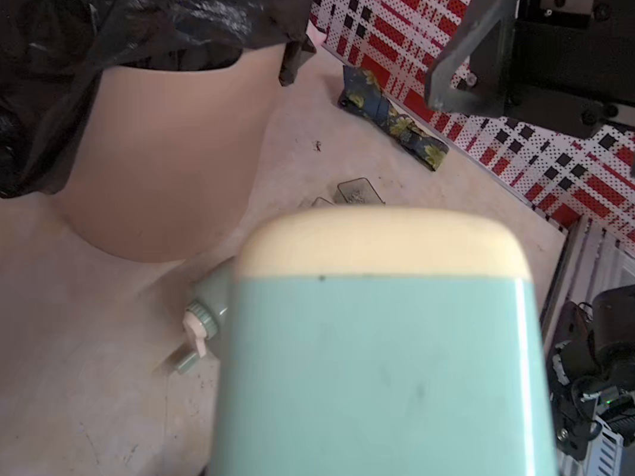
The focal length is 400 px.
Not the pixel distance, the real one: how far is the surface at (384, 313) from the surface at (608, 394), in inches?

Roughly 21.4 in in a straight line.

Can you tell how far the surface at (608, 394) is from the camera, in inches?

About 17.7 in from the camera.

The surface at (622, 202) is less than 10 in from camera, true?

no

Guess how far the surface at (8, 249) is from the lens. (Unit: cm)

About 43.5 cm from the camera.

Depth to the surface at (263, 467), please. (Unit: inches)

2.3 in, roughly.

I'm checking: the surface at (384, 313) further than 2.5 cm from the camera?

yes

